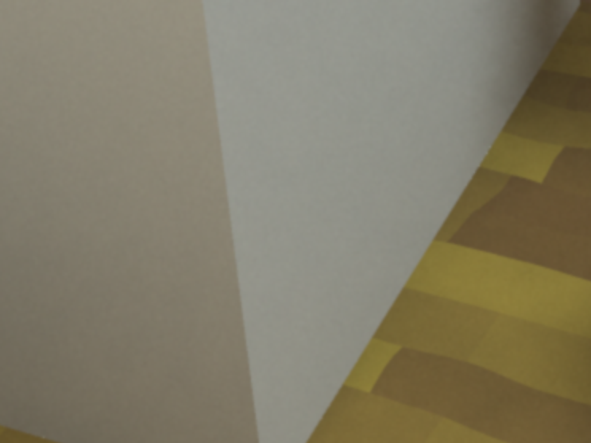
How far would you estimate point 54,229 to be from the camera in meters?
0.350

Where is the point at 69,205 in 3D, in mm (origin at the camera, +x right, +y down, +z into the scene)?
(-55, -4, 343)

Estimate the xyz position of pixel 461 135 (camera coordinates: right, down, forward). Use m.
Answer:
(0.056, -0.029, 0.472)

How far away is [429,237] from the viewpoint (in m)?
0.461

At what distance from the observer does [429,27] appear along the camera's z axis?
422 mm

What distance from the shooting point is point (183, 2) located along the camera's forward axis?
29.2 centimetres

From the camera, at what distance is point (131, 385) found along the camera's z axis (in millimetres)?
372

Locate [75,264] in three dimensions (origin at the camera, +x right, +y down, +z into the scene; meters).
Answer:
(-0.055, 0.011, 0.354)

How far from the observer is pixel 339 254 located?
389 millimetres

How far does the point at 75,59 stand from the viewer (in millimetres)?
314

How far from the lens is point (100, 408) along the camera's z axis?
1.257 ft

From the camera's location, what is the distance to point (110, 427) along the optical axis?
386mm
